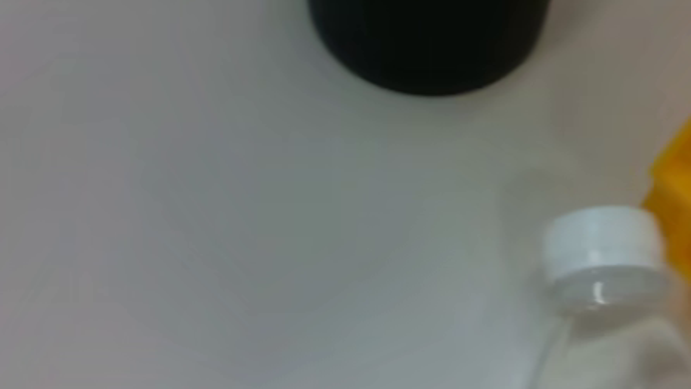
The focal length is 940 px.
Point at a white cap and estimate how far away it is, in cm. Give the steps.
Location: (598, 236)
Edges: (544, 248), (661, 236)
Size in the image = sqrt((661 - 544)^2 + (248 - 236)^2) = 118 px
Actual size ≈ 3.0 cm
Depth = focal length * actual size / size in the image = 940 * 3.0 / 118 = 23.9 cm
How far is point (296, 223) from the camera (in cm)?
27.6
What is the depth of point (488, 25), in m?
0.268
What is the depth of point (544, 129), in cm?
29.6
